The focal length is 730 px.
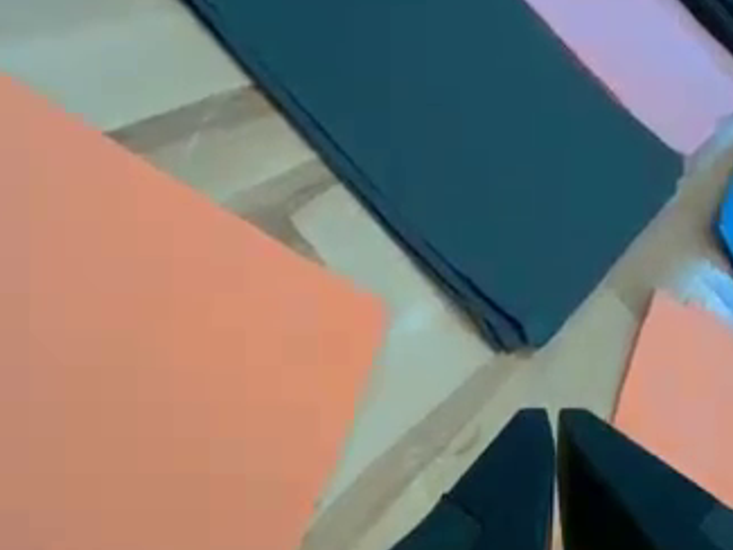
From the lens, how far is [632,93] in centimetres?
51.1

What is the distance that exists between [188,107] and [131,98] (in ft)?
0.072

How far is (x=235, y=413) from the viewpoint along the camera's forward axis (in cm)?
25.7

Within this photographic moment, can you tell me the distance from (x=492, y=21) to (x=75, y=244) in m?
0.310

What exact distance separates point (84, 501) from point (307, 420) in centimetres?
7.7

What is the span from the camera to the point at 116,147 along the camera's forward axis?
29.1 cm

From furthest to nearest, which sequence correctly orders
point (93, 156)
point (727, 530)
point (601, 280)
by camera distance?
point (601, 280) > point (93, 156) > point (727, 530)

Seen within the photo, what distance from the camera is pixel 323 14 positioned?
389mm

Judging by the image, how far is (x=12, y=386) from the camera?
0.758 ft

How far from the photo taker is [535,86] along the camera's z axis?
1.487 ft

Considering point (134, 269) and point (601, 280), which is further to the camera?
point (601, 280)

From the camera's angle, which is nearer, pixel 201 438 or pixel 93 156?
pixel 201 438

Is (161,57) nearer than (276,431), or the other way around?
(276,431)

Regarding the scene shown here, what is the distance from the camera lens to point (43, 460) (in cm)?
22.4

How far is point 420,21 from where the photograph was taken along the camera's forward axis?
0.428m

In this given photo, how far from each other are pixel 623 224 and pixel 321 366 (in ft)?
0.754

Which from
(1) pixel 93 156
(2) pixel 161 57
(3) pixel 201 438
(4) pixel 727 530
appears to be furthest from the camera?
(2) pixel 161 57

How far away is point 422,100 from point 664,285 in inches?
6.94

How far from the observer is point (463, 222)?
1.173 feet

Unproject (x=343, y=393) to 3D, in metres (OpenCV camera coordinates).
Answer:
(-0.008, 0.045, 0.280)

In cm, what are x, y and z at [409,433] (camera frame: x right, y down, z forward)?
(1.7, 6.2, 28.3)

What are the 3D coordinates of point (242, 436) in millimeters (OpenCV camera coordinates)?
(-41, 55, 254)

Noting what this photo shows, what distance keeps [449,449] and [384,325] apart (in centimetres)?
5.8
